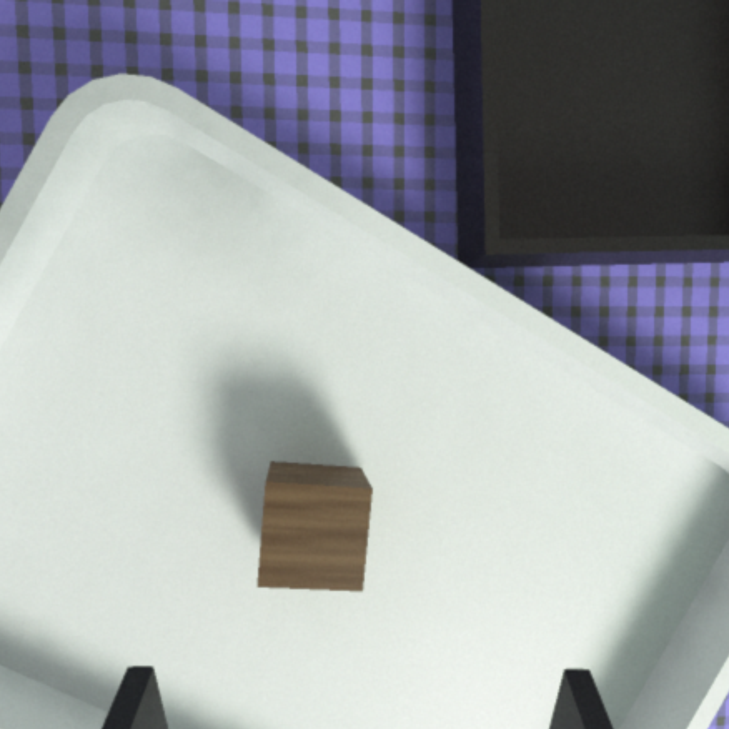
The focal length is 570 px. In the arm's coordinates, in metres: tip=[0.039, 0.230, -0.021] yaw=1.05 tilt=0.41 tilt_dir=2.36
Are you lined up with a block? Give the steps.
Block: pixel (315, 526)
Spot straight below the gripper: (336, 565)
Error right in the picture: about -0.007 m
Error up in the picture: about 0.013 m
Picture right, in the arm's axes = (cos(yaw), sin(yaw)) = (cos(1.05), sin(1.05)) = (0.498, 0.867)
Picture up, in the arm's axes = (-sin(yaw), cos(yaw)) = (-0.867, 0.498)
Move = error right * picture right + error up * picture up = -0.007 * (0.498, 0.867) + 0.013 * (-0.867, 0.498) = (-0.015, 0.000) m
Goal = tip + move = (0.039, 0.230) + (-0.015, 0.000) = (0.024, 0.230) m
Distance to move = sqrt((-0.015)^2 + 0.000^2) = 0.015 m
Lined up (within 0.02 m)? 0.015 < 0.02, so yes
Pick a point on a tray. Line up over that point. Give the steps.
Tray: pixel (157, 443)
Spot straight below the gripper: (336, 565)
Error right in the picture: about -0.067 m
Error up in the picture: about 0.036 m
Picture right, in the arm's axes = (cos(yaw), sin(yaw)) = (cos(1.05), sin(1.05)) = (0.498, 0.867)
Picture up, in the arm's axes = (-sin(yaw), cos(yaw)) = (-0.867, 0.498)
Move = error right * picture right + error up * picture up = -0.067 * (0.498, 0.867) + 0.036 * (-0.867, 0.498) = (-0.065, -0.040) m
Goal = tip + move = (0.039, 0.230) + (-0.065, -0.040) = (-0.026, 0.190) m
Distance to move = sqrt((-0.065)^2 + (-0.040)^2) = 0.076 m
Lined up to begin with (within 0.02 m)? 0.076 >= 0.02, so no
